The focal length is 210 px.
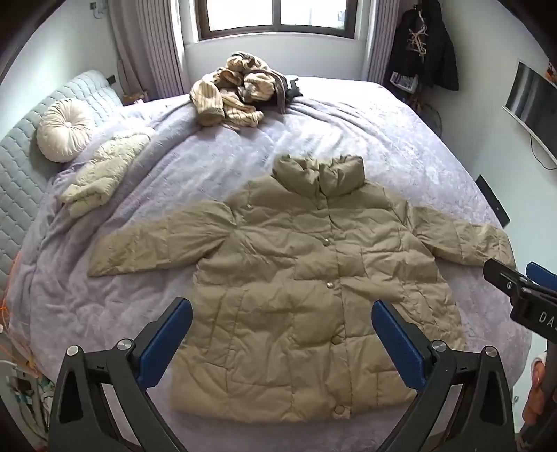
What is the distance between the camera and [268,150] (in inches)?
26.82

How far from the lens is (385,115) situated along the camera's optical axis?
0.86m

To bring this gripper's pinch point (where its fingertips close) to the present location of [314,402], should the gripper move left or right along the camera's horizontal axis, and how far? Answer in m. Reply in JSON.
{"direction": "right", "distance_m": 0.053}

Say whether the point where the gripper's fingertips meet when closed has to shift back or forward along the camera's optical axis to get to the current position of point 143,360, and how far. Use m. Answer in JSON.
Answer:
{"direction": "back", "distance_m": 0.068}

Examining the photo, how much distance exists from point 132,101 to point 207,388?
218.2cm

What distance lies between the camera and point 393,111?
888 millimetres

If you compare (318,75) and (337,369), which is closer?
(337,369)

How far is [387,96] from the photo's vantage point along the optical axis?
3.294ft

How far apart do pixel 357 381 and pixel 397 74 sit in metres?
2.05

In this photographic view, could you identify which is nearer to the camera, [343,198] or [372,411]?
[372,411]

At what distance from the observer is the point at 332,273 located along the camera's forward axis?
40.8 cm

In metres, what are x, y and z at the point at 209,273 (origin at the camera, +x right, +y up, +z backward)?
(-0.144, -0.073, -0.419)

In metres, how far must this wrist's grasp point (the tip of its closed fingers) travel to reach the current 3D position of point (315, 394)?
0.26

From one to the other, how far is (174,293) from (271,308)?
0.719 feet

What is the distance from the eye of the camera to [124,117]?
0.92 meters

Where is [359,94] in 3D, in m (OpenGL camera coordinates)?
(0.465, 0.843, -1.006)

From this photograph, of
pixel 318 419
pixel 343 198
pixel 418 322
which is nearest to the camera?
pixel 318 419

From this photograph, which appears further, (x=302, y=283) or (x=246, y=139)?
(x=246, y=139)

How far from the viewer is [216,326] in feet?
1.14

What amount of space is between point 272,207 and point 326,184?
14.6cm

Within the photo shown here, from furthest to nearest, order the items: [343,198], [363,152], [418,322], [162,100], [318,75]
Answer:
1. [318,75]
2. [162,100]
3. [363,152]
4. [343,198]
5. [418,322]

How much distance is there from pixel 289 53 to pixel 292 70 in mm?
179

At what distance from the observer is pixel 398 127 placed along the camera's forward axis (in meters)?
0.80

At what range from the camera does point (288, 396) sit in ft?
0.89

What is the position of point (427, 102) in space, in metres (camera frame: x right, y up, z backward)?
(1.420, 1.309, -1.408)

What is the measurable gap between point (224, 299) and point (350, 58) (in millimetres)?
2048

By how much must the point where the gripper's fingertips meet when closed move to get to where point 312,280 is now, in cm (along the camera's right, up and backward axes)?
(6.1, -4.6, -27.3)
